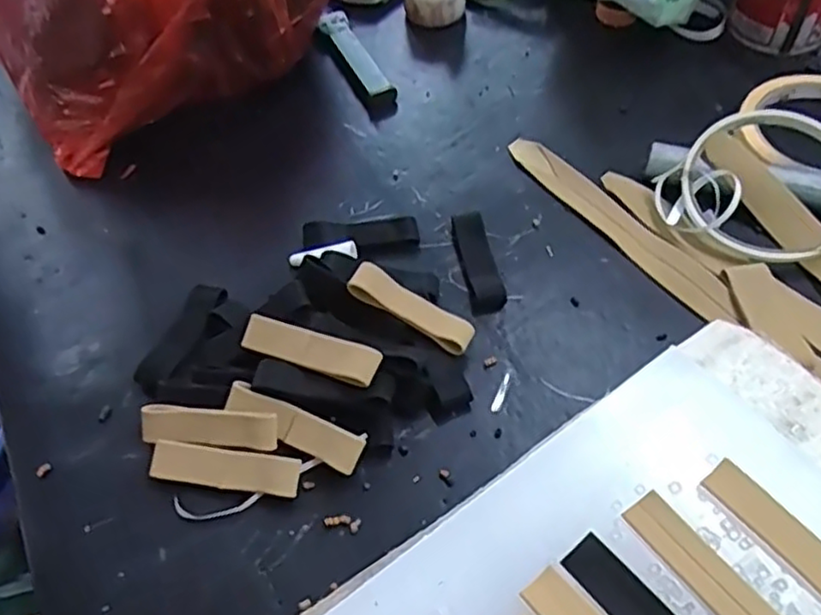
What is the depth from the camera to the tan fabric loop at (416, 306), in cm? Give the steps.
Opposite edges: (353, 274), (469, 344)
Real size across the line of sight ≈ 6.2 cm
Apparent size = √((469 - 353)² + (344 - 274)²) = 135 px
Focal length ≈ 680 px
Distance = focal length · real size / apparent size = 680 · 6.2 / 135 = 31.2 cm
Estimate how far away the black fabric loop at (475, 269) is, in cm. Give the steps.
Opposite edges: (465, 213), (492, 312)
Real size across the line of sight ≈ 5.3 cm
Apparent size = √((492 - 465)² + (312 - 213)²) = 103 px
Distance = focal length · real size / apparent size = 680 · 5.3 / 103 = 35.0 cm
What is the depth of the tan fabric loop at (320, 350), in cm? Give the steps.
Opposite edges: (246, 327), (377, 371)
Real size across the line of sight ≈ 6.0 cm
Apparent size = √((377 - 246)² + (371 - 327)²) = 138 px
Distance = focal length · real size / apparent size = 680 · 6.0 / 138 = 29.6 cm
